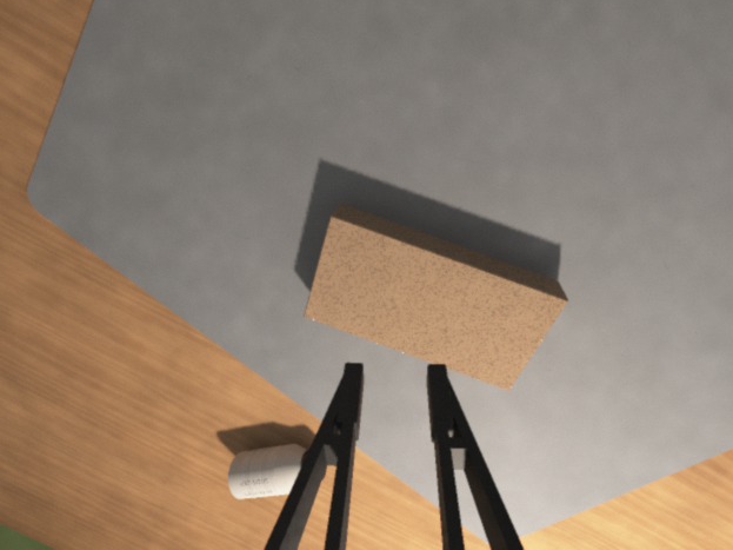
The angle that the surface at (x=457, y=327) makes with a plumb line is 90 deg.
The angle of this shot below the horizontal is 61 deg.
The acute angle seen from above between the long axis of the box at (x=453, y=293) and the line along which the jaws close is 18 deg.
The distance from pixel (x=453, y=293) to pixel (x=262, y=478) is 27.9cm.
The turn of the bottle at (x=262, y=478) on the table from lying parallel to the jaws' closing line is 21 deg.
